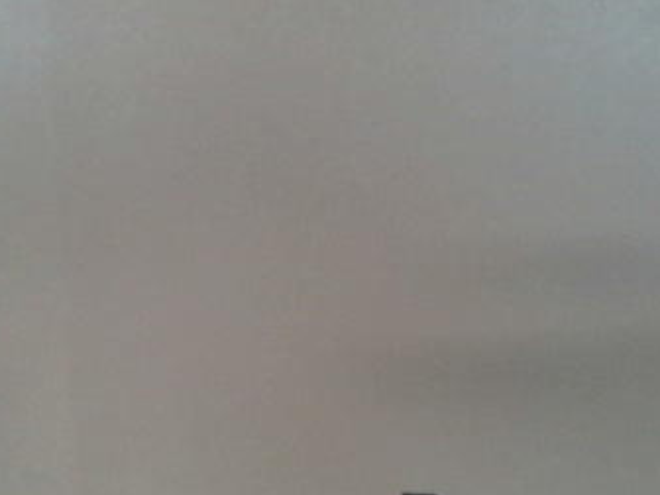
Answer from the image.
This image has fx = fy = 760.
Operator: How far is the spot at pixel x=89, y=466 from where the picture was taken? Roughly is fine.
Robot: 23 in.
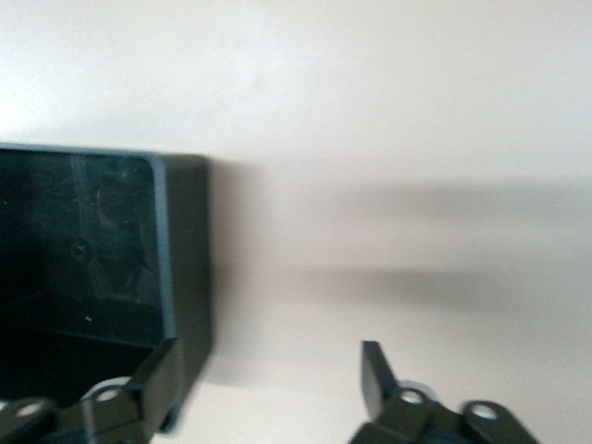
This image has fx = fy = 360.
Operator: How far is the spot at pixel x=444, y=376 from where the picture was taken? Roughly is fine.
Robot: 14 in.
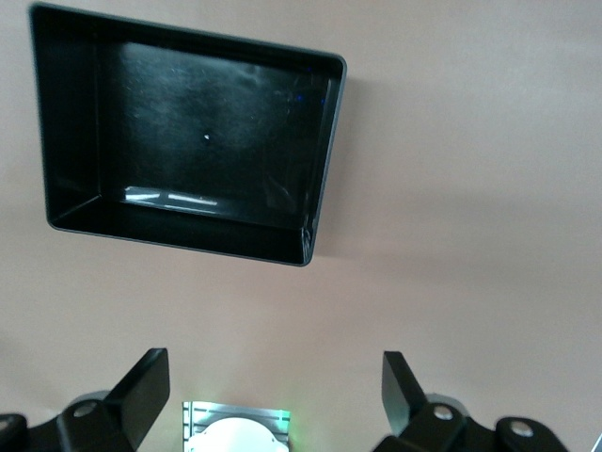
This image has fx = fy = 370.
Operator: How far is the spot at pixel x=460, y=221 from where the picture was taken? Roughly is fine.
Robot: 20 in.
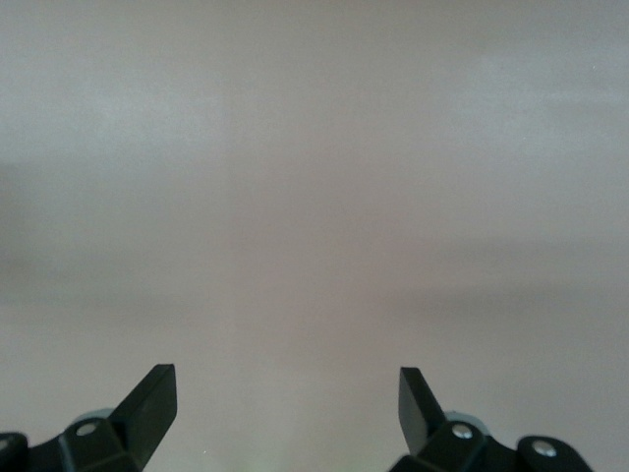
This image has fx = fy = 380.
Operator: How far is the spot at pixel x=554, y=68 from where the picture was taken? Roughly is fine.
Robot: 20 in.
